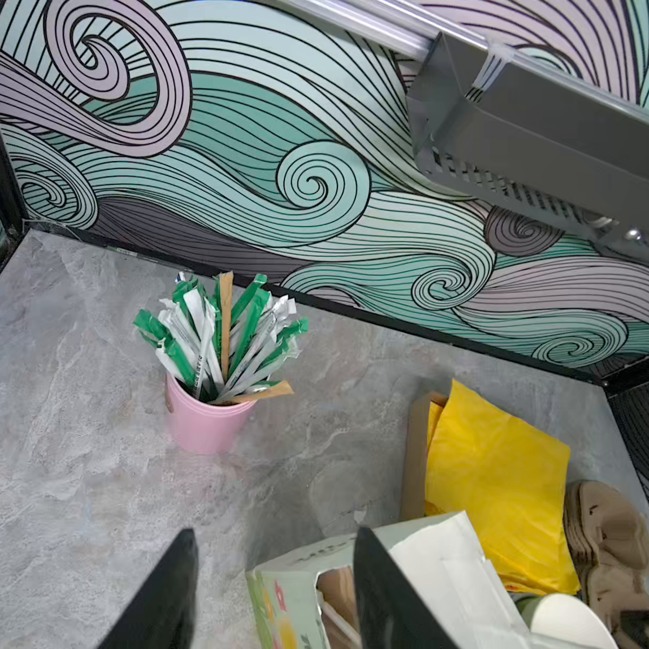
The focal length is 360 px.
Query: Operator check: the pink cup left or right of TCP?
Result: The lateral correction needed for the pink cup is to the left.
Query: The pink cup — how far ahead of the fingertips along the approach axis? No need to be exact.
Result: Counting only the direction the gripper points, the pink cup is ahead of the jaw tips by 241 millimeters.
